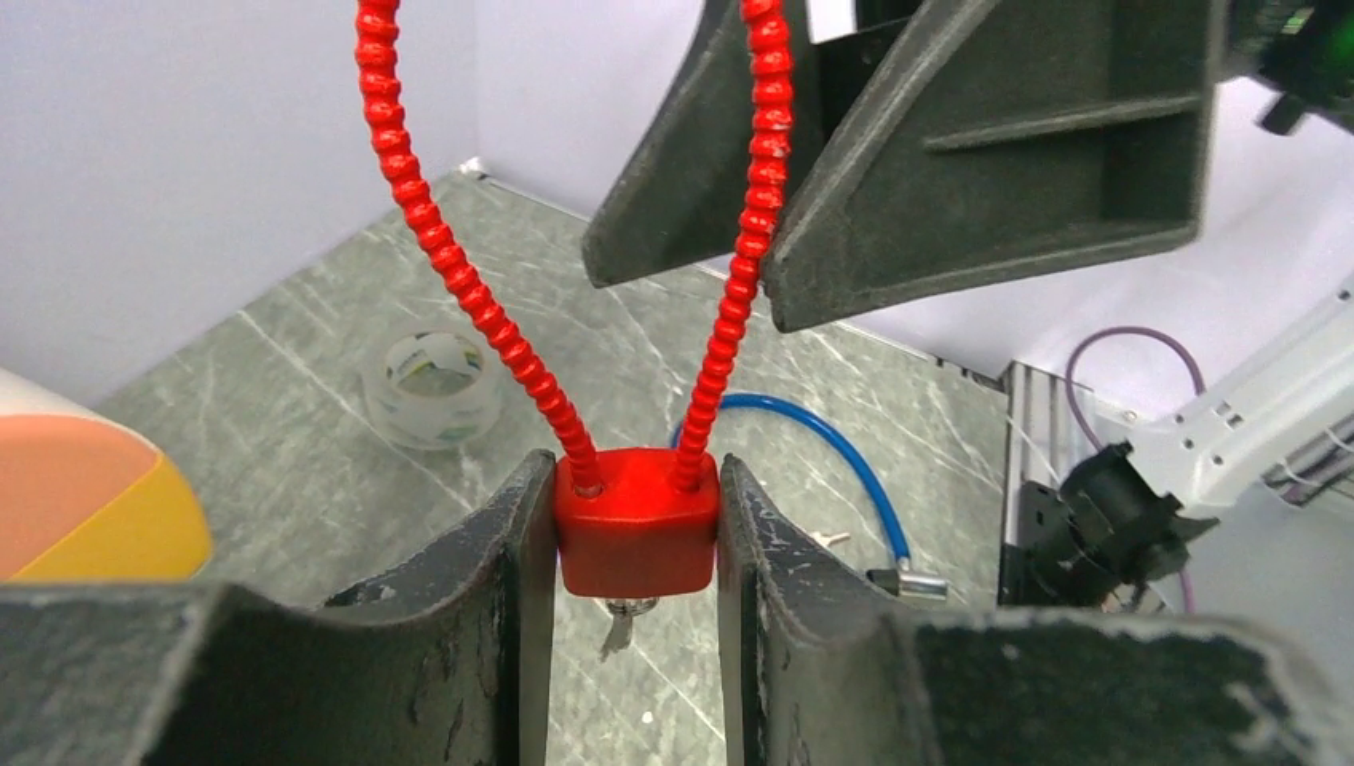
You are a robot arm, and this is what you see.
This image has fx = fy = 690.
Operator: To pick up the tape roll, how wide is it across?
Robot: It's about 10.5cm across.
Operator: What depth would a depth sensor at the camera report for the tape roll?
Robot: The depth is 61.4cm.
